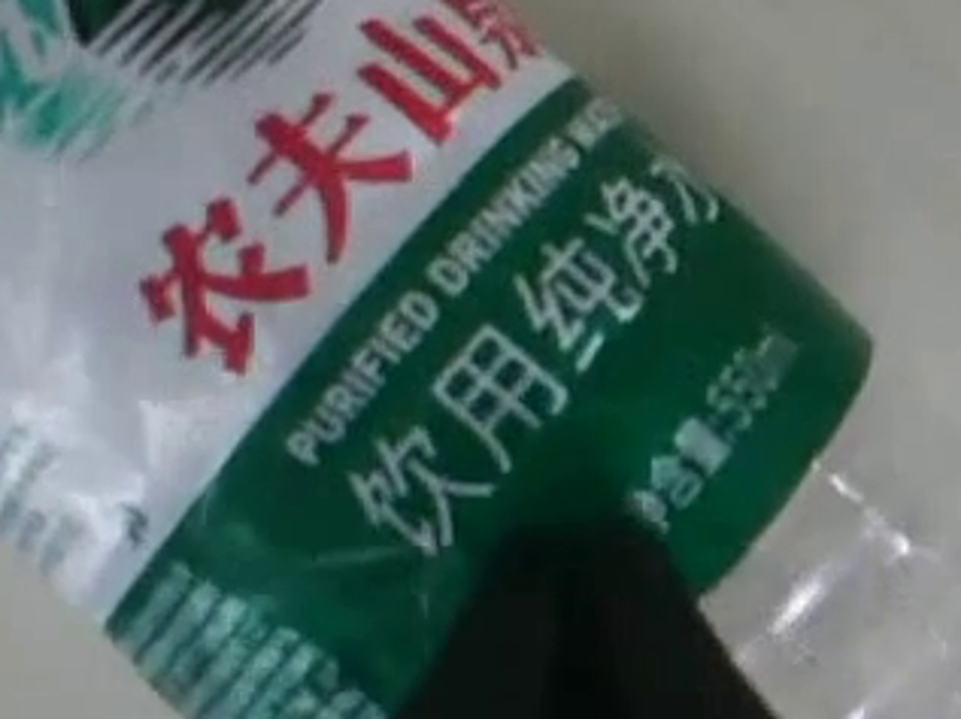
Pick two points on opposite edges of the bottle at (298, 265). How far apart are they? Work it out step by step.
True span ≈ 6.2 cm
Edges: (36, 562), (517, 20)
Span in the image = √((517 - 36)² + (562 - 20)²) = 725 px
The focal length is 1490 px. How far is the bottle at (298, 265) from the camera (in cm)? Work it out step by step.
Depth = focal length · true span / span in the image = 1490 · 6.2 / 725 = 12.7 cm
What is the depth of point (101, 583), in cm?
12.5
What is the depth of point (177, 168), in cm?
12.1
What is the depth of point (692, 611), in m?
0.10
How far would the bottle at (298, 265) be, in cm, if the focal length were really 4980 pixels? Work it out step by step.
Depth = focal length · true span / span in the image = 4980 · 6.2 / 725 = 42.6 cm
